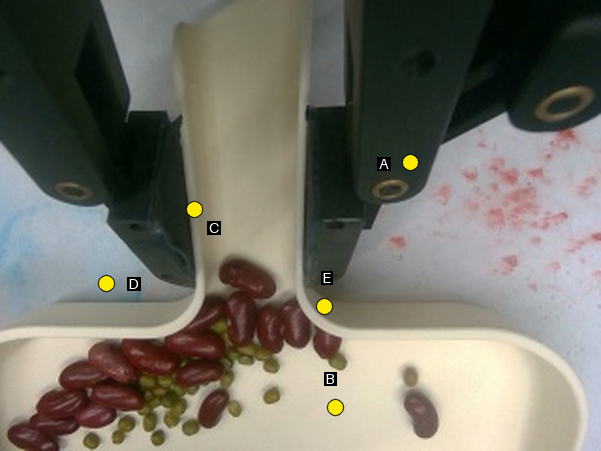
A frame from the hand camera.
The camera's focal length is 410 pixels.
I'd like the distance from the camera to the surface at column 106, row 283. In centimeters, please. approx. 12.0 cm
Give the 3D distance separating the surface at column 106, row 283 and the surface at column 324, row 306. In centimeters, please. approx. 6.9 cm
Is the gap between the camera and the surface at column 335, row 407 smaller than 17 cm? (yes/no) yes
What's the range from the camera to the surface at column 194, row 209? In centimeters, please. approx. 9.3 cm
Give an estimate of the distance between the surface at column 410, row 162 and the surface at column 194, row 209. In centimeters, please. approx. 5.3 cm
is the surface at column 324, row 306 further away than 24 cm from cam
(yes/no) no
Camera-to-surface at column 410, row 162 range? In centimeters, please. approx. 5.7 cm
